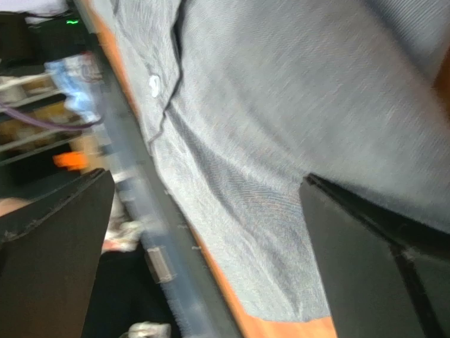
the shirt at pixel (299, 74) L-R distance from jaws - 0.027 metres right.
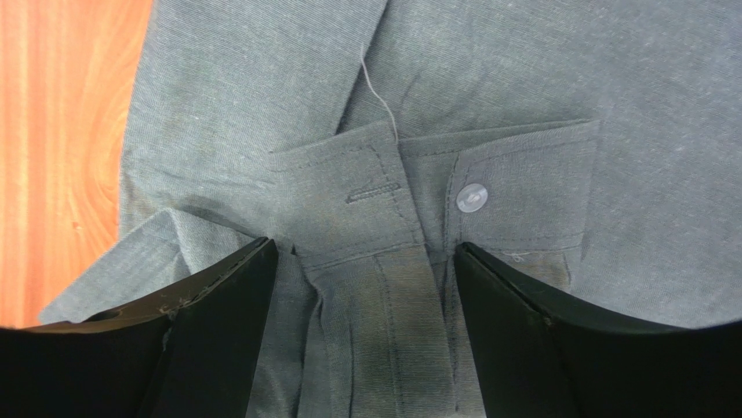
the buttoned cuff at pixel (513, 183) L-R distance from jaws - 0.054 metres right.
